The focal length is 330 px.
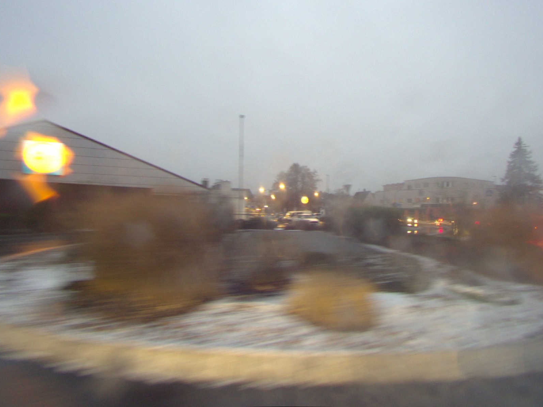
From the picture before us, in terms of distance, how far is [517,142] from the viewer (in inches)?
2158

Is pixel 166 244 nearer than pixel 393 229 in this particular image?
Yes

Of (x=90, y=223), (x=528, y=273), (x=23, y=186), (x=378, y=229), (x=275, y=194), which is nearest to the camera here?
(x=90, y=223)

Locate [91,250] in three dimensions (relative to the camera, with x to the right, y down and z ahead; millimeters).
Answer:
(-2452, 614, 4729)

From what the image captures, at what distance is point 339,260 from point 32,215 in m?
19.3

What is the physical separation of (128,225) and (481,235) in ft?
22.8

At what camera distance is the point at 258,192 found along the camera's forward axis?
6899 cm

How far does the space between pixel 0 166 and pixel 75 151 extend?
4882 millimetres

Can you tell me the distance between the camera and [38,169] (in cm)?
2648

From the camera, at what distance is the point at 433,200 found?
12.2 metres

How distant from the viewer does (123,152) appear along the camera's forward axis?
28771 millimetres

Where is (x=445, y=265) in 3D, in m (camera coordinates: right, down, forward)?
(3.03, 1.03, 5.63)

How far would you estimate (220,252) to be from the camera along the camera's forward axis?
4.85 m

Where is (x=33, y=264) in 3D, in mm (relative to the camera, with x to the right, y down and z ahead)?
(-4978, 1221, 7324)

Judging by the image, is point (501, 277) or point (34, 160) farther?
point (34, 160)

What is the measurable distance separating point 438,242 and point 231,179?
33.9 m

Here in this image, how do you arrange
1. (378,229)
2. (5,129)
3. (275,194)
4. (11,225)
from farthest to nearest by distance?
(275,194)
(5,129)
(11,225)
(378,229)

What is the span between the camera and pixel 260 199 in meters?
69.1

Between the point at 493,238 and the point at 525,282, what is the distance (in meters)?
1.20

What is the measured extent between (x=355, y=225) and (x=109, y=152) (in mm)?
24915

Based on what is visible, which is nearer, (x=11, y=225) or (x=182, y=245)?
(x=182, y=245)

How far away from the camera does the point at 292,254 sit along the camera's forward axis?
5.04 meters

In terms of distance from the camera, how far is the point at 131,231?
14.4 feet
